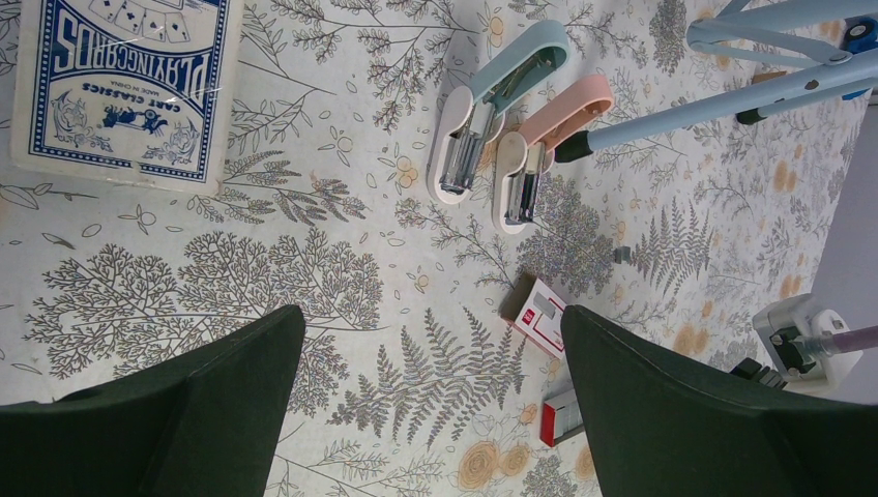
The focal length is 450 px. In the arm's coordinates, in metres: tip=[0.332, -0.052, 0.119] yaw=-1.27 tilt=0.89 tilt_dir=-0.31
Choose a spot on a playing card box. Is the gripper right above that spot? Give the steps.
Playing card box: at (126, 75)
Going straight down, the gripper lands at: (320, 258)
Error right in the image ≈ -0.077 m
Error up in the image ≈ 0.080 m
Image right, in the arm's axes = (cos(yaw), sin(yaw)) = (cos(-1.27), sin(-1.27)) = (0.296, -0.955)
Image up, in the arm's axes = (-sin(yaw), cos(yaw)) = (0.955, 0.296)
Move = error right × image right + error up × image up = -0.077 × (0.296, -0.955) + 0.080 × (0.955, 0.296) = (0.054, 0.097) m
Goal = tip + move = (0.332, -0.052) + (0.054, 0.097) = (0.386, 0.045) m
Distance to move = √(0.054² + 0.097²) = 0.111 m
Lined up (within 0.02 m)? 0.111 ≥ 0.02, so no
